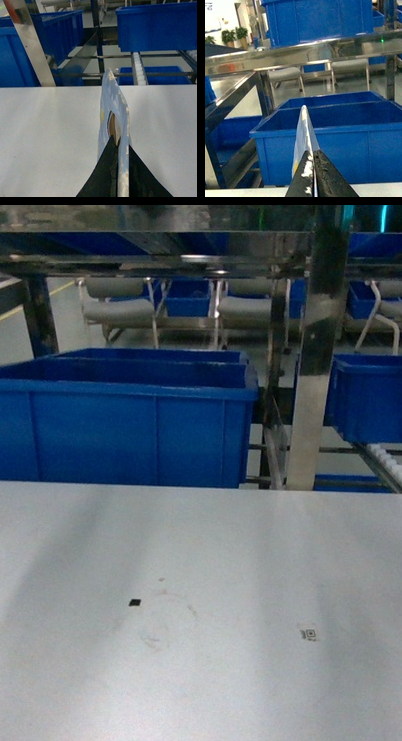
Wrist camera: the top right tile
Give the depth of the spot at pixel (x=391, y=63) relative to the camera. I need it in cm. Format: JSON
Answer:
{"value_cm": 118.7}
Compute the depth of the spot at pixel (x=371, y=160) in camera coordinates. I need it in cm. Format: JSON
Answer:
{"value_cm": 64.3}
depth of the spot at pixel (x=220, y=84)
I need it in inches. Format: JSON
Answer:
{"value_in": 45.6}
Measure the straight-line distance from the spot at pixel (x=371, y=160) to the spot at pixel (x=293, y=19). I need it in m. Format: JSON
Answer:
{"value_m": 0.493}
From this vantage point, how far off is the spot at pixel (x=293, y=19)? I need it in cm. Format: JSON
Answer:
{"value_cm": 77.0}
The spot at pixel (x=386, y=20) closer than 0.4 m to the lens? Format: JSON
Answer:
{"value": false}
